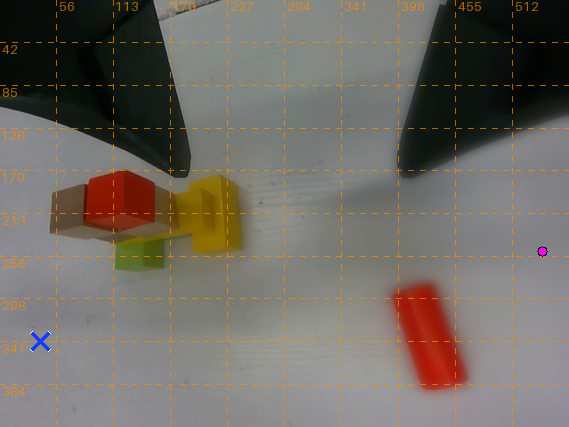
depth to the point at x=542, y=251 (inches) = 7
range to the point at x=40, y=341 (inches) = 12
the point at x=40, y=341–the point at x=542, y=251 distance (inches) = 15
